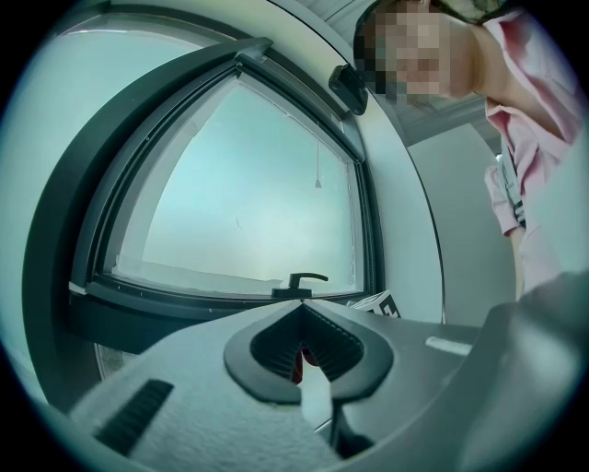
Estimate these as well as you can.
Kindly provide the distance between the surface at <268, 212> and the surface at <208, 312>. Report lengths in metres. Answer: 0.268 meters
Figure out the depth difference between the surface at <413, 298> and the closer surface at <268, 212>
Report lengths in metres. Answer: 0.088 meters
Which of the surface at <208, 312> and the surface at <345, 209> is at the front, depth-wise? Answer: the surface at <208, 312>
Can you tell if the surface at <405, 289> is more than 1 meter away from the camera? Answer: no
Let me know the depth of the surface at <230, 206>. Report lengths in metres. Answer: 0.305 meters
